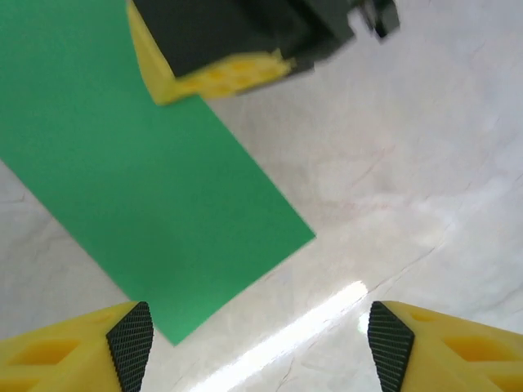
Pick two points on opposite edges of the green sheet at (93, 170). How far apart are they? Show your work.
Physical span ≈ 7.8 cm
Endpoints: (48, 208), (176, 103)
Span in pixels = √((176 - 48)² + (208 - 103)²) = 166 px
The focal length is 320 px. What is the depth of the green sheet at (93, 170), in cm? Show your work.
Depth = focal length · physical span / span in pixels = 320 · 7.8 / 166 = 15.0 cm
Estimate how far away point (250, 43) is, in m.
0.100
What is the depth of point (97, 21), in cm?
16.1
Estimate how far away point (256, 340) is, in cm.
17.1
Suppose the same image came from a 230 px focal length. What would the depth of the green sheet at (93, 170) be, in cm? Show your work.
Depth = focal length · physical span / span in pixels = 230 · 7.8 / 166 = 10.8 cm
